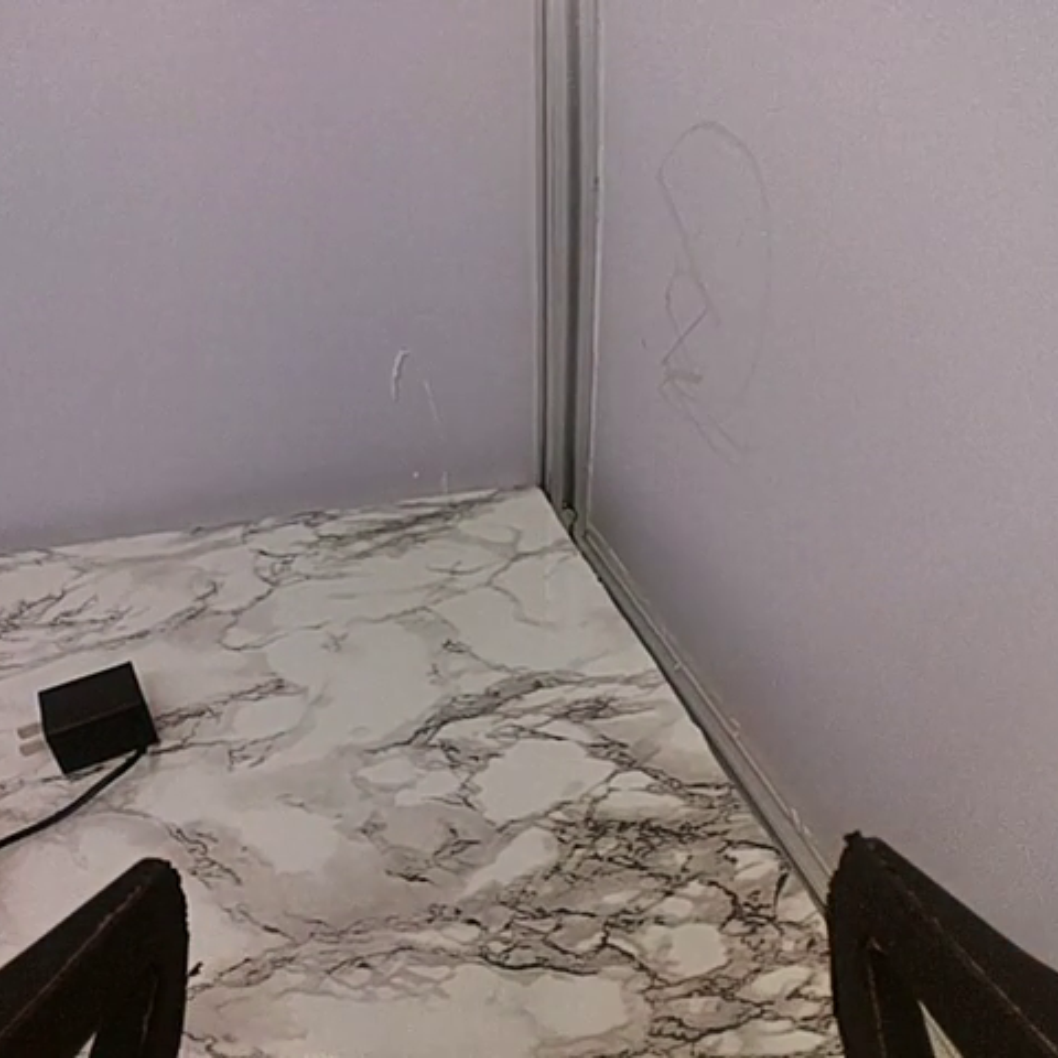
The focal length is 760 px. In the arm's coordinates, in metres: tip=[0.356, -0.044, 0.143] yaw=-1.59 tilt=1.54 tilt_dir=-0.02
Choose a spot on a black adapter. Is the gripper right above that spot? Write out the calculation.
Black adapter: at (95, 715)
Where the gripper would land: below the image
Offset right in the image ≈ -0.173 m
Offset up in the image ≈ 0.160 m
Image right, in the arm's axes = (cos(yaw), sin(yaw)) = (cos(-1.59), sin(-1.59)) = (-0.019, -1.000)
Image up, in the arm's axes = (-sin(yaw), cos(yaw)) = (1.000, -0.019)
Move = offset right × image right + offset up × image up = -0.173 × (-0.019, -1.000) + 0.160 × (1.000, -0.019) = (0.163, 0.170) m
Target = tip + move = (0.356, -0.044) + (0.163, 0.170) = (0.519, 0.126) m
Length of the move = √(0.163² + 0.170²) = 0.236 m
Lined up (within 0.02 m)? 0.236 ≥ 0.02, so no
